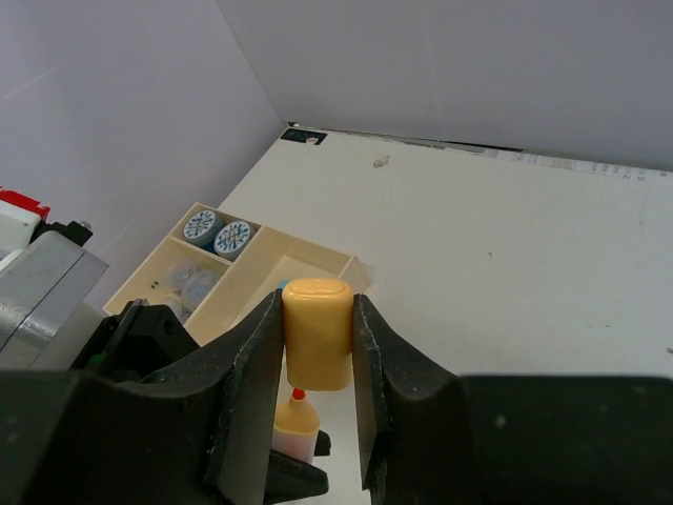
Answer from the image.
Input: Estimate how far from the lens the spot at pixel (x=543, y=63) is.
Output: 51.0 centimeters or so.
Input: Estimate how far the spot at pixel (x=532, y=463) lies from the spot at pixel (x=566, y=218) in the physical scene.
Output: That's roughly 56.9 centimeters.
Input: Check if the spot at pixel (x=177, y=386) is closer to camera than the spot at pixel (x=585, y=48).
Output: Yep.
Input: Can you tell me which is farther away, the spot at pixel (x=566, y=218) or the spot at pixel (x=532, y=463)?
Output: It's the spot at pixel (x=566, y=218).
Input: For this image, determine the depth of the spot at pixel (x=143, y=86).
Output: The spot at pixel (x=143, y=86) sits about 66.3 centimeters away.
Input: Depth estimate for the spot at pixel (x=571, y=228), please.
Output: It's 51.0 centimeters away.
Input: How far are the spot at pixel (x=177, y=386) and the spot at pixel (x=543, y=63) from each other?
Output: About 58.9 centimeters apart.
